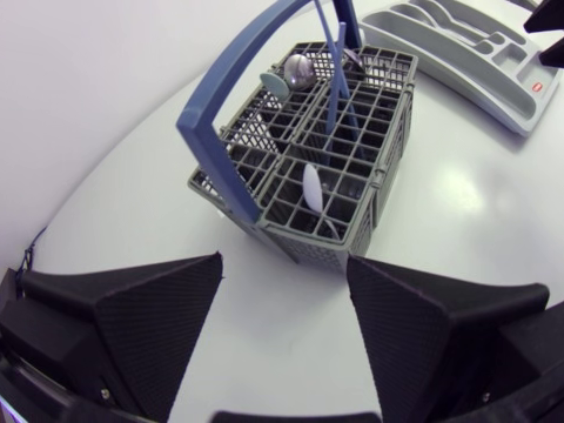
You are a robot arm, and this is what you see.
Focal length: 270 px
Let me know the depth of the spoon @ (x=297, y=68).
[A] 21.6 centimetres [B] 10.6 centimetres [C] 44.0 centimetres [D] 89.7 centimetres
A
how about the spot at (x=222, y=146), is it farther than 26 centimetres from the camera
[A] No [B] Yes
A
Would you say the spot at (x=187, y=374) sits under 41 centimetres away from the camera?
[A] No [B] Yes
B
Depth estimate for the spot at (x=377, y=310), please.
[A] 3.7 centimetres [B] 5.4 centimetres [C] 7.7 centimetres [D] 2.6 centimetres
C
Determine whether the spot at (x=397, y=74) or the spot at (x=326, y=321) is closer to the camera.
[A] the spot at (x=397, y=74) [B] the spot at (x=326, y=321)
A
